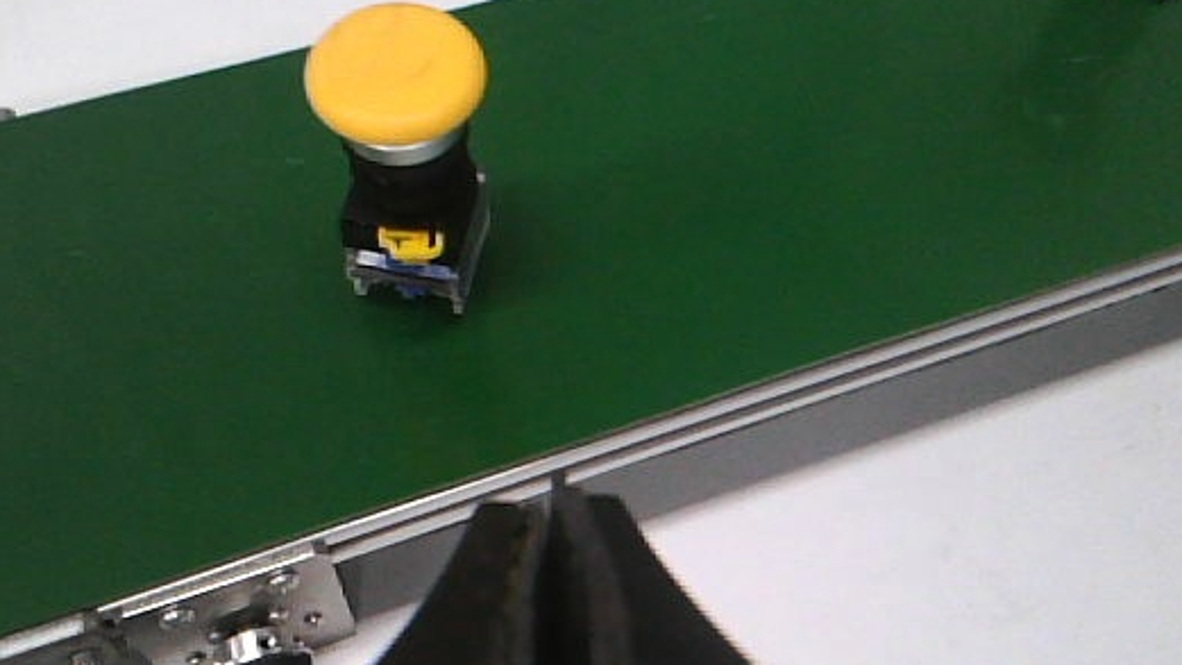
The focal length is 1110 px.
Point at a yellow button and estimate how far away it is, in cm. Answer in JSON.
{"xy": [395, 73], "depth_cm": 22.4}
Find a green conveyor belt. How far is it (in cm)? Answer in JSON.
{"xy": [783, 150], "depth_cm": 32.0}
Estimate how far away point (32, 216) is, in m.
0.307
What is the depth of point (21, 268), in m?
0.299
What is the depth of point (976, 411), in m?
0.353
